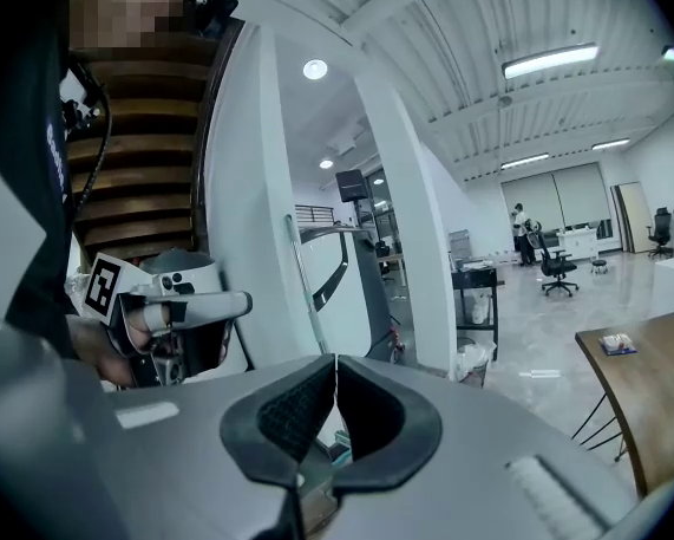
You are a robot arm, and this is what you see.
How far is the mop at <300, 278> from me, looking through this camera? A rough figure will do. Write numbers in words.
Fifty-five centimetres.

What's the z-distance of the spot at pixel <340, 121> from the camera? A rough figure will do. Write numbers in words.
Four hundred eighty centimetres.

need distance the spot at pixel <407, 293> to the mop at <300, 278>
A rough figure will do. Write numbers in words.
Three hundred thirteen centimetres.

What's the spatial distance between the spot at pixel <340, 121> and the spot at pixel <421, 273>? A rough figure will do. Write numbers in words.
Six hundred seventeen centimetres.

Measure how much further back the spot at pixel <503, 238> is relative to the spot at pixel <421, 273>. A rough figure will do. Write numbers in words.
Three hundred eleven centimetres.

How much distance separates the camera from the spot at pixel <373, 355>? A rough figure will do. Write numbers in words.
One hundred five centimetres.

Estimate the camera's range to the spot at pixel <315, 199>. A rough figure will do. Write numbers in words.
Seven hundred forty-nine centimetres.

